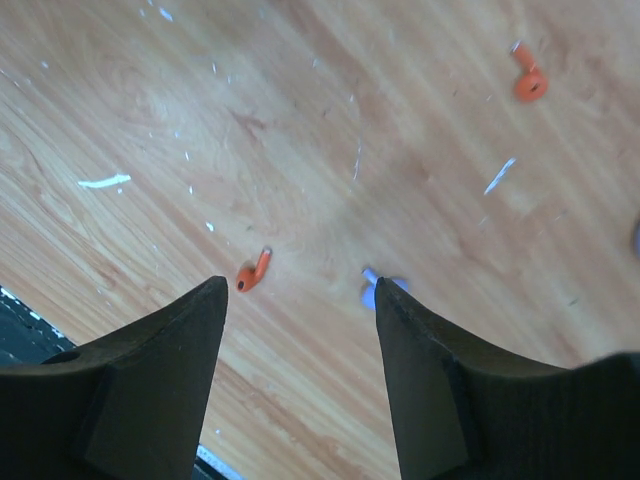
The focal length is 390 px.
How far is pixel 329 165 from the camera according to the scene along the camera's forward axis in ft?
0.80

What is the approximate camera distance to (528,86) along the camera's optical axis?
0.22 metres

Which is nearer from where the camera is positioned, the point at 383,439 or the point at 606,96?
the point at 606,96

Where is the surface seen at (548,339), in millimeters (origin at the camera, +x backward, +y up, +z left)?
(-277, -73, -166)

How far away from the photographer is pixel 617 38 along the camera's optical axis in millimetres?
222

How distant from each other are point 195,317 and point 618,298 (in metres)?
0.29

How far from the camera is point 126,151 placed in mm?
241

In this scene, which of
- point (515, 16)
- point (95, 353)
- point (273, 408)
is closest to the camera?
point (95, 353)

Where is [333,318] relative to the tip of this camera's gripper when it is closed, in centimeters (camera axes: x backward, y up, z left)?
(-12.3, -3.7, -1.8)

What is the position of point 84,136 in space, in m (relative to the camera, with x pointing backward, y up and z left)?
(-0.238, 0.062, 0.144)

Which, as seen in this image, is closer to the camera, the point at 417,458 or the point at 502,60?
the point at 417,458

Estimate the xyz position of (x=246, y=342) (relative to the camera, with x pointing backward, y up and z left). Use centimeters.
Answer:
(-27.8, -7.5, 5.1)

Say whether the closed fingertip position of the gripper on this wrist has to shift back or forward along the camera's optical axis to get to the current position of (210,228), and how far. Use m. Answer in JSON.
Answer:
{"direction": "forward", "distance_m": 0.106}

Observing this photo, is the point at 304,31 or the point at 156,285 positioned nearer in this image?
the point at 304,31

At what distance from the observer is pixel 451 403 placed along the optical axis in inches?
2.63

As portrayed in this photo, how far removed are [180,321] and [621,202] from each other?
0.28m

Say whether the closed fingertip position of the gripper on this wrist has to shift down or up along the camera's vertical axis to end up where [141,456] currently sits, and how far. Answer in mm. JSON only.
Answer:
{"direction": "down", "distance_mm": 25}

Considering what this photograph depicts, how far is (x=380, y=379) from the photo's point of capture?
28.6 centimetres

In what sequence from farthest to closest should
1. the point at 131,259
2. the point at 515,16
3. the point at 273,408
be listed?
the point at 273,408 > the point at 131,259 > the point at 515,16

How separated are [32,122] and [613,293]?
1.301 ft

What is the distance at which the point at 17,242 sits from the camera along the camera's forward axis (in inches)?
10.15

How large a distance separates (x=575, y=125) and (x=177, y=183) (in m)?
0.25

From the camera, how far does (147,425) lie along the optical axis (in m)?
0.08

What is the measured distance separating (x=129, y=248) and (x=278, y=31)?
0.547ft

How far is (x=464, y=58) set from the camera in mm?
225

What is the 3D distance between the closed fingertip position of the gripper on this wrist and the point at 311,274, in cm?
11.4

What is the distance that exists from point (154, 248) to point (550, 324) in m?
0.28
